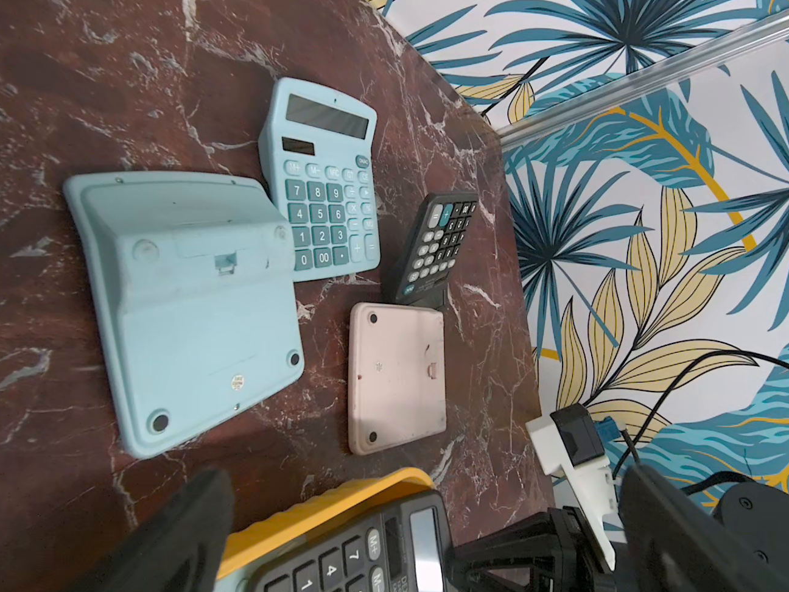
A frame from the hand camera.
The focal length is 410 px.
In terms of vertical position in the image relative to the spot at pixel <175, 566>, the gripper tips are further up.
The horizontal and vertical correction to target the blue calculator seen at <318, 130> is 0.090 m left and 0.018 m up.
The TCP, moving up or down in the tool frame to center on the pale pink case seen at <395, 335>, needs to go 0.151 m down.
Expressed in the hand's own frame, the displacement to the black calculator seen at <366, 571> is 0.037 m left, 0.201 m down and 0.085 m forward.
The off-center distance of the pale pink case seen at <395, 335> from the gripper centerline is 0.027 m left.
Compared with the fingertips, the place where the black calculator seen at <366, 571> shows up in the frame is lower.
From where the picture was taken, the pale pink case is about 0.384 m away.
